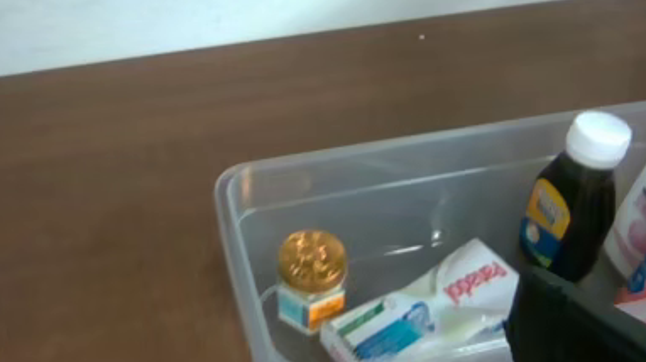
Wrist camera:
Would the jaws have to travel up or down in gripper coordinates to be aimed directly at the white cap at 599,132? Down
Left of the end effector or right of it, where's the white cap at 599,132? Right
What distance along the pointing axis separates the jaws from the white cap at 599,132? 202 mm
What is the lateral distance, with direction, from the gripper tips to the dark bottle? 194 mm to the right
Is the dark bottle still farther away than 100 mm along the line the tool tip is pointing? Yes
